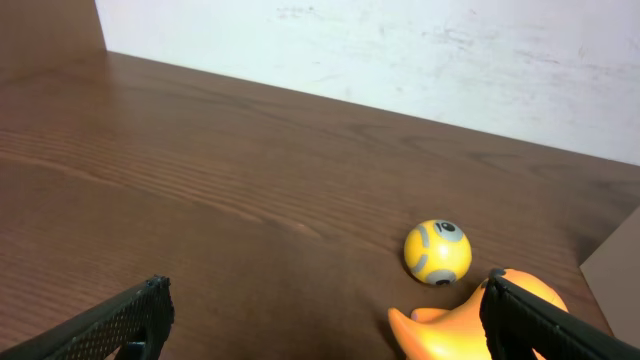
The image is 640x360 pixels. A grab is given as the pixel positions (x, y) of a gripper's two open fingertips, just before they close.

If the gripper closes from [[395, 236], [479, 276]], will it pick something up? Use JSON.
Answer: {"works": true}

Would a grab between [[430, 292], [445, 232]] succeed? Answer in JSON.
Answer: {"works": true}

